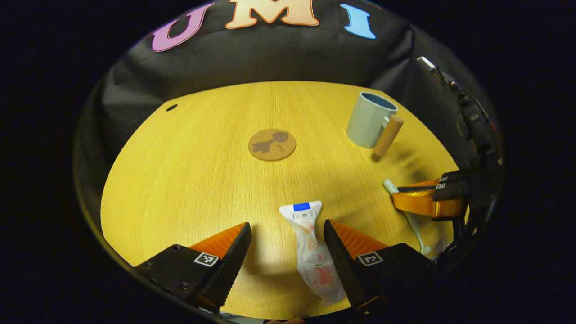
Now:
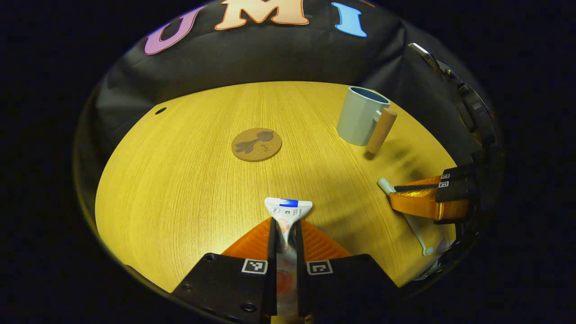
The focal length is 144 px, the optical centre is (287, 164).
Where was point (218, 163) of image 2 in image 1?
[237, 162]
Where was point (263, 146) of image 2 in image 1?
[279, 146]
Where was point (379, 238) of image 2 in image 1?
[381, 234]
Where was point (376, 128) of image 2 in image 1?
[384, 134]
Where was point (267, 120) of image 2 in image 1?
[281, 121]
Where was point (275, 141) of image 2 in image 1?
[290, 142]
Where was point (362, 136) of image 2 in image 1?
[370, 140]
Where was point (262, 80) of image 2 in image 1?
[273, 79]
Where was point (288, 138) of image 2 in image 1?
[301, 139]
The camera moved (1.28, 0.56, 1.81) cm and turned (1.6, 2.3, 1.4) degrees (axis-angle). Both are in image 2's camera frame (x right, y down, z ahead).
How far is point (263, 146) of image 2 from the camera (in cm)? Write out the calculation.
Same point in image 1: (279, 146)
Lens distortion: small
Without the rotation = (279, 146) rotated by (-1.6, -2.3, -1.4) degrees = (273, 150)
Disparity in x = 273 - 263 = 10 px
Pixels from centre = 273 - 287 = -14 px
Depth = (focal length * move right - pixels from centre * move ahead) / disparity = (144 * 1.28 - (-14) * 1.81) / 10 = (184.32 - (-25.34)) / 10 = 209.66 / 10 = 21.0 cm
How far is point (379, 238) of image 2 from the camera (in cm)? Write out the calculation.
Same point in image 1: (381, 234)
Lens distortion: too large to triangulate
Depth by eye ≈ 12.6 cm
